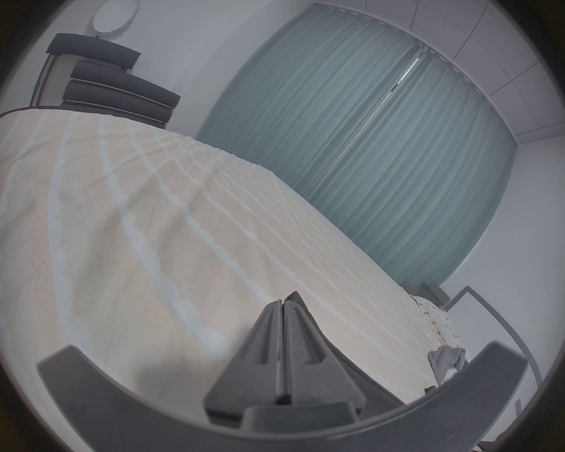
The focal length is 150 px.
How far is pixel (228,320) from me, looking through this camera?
119 mm.
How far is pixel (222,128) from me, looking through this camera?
1564 mm.
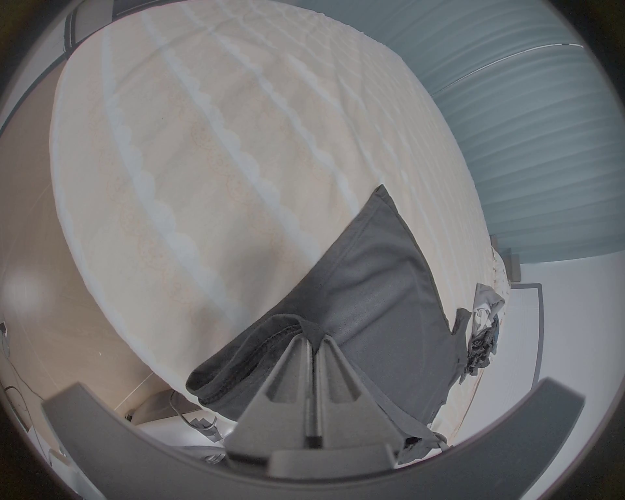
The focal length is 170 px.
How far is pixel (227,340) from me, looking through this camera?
107 mm.
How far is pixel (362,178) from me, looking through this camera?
193 mm.
